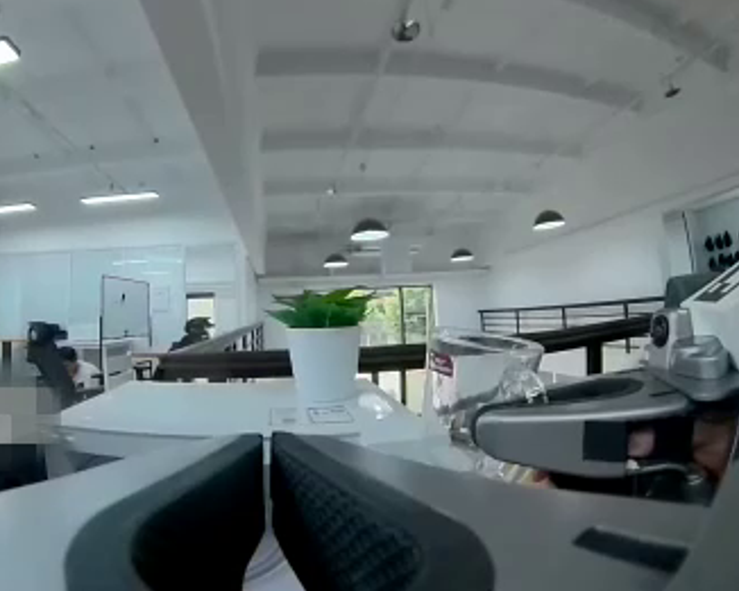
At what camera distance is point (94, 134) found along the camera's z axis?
139.51 inches

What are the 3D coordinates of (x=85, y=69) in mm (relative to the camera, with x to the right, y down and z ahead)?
(-2897, -2487, 2365)

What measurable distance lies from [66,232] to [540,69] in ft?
25.957

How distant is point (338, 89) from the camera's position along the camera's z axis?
389.2cm

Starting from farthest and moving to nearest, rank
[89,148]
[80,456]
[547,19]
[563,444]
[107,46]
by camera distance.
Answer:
[89,148], [547,19], [107,46], [80,456], [563,444]

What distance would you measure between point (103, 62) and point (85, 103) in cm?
87.0

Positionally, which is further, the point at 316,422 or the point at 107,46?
the point at 107,46

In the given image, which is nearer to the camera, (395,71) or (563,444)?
(563,444)

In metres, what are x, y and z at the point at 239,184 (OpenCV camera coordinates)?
(-1.081, -0.959, 2.677)

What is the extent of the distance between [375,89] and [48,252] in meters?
6.074

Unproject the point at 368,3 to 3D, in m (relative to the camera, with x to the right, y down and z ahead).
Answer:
(0.161, -2.751, 2.683)

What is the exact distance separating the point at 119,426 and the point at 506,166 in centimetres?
733.7

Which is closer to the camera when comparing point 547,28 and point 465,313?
point 547,28

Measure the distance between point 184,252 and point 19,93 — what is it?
11.852 feet

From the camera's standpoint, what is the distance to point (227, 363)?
3.429 feet

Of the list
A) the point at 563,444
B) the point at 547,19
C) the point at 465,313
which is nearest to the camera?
the point at 563,444

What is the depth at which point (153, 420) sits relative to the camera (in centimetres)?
33.9

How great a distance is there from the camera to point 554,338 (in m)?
1.371

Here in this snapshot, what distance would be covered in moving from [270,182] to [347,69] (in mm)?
2751

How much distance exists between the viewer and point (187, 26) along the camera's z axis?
92.4 centimetres

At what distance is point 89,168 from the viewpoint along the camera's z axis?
13.695ft

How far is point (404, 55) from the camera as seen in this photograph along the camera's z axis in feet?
11.603

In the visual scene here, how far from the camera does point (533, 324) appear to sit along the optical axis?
8019 millimetres
